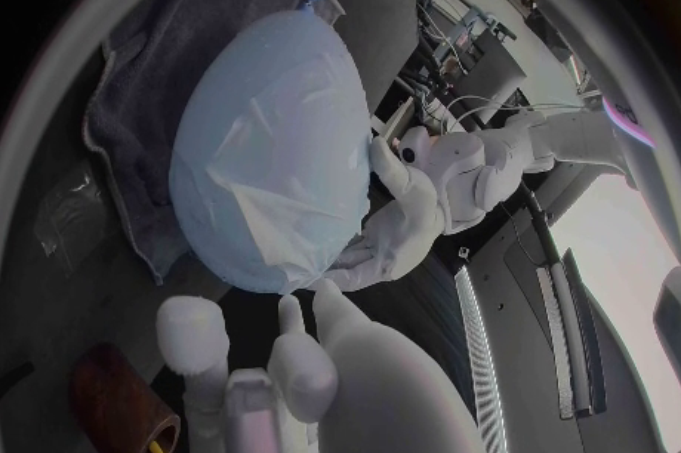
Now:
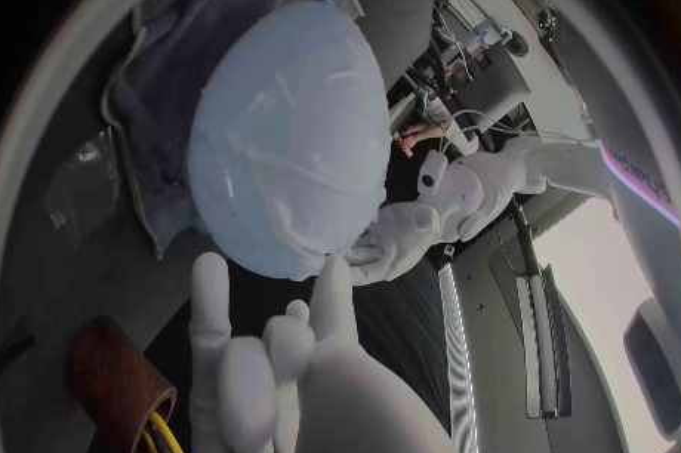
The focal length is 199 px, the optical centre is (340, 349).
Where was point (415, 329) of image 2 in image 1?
[435, 338]
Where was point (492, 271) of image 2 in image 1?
[509, 269]
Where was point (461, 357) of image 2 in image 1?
[484, 363]
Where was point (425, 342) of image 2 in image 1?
[447, 350]
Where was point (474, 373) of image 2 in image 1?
[499, 379]
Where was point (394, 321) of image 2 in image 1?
[414, 332]
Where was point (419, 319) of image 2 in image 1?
[439, 327]
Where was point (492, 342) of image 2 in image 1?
[515, 343]
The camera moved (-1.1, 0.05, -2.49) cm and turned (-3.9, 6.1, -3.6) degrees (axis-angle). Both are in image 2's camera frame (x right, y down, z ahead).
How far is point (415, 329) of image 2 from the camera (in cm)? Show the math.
Same point in image 1: (435, 338)
Lens distortion: too large to triangulate
Depth by eye: about 143.7 cm
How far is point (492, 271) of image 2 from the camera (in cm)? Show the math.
Same point in image 1: (509, 269)
Lens distortion: too large to triangulate
Depth by eye: about 171.3 cm
